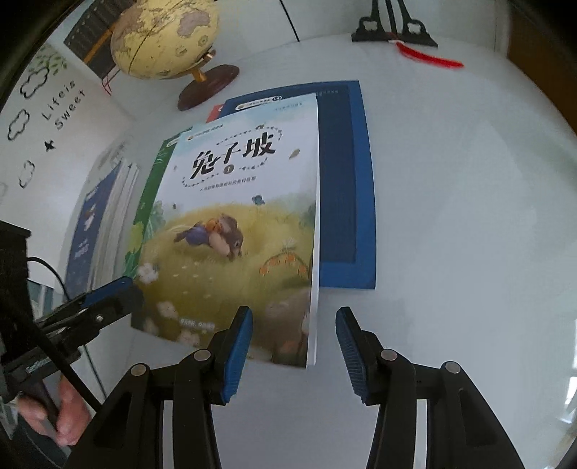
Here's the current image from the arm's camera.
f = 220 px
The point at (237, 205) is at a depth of 156 mm.
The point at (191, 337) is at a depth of 136 mm.
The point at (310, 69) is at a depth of 231 mm.
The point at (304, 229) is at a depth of 137 mm.
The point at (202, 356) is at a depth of 73 mm.
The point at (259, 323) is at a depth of 125 mm.
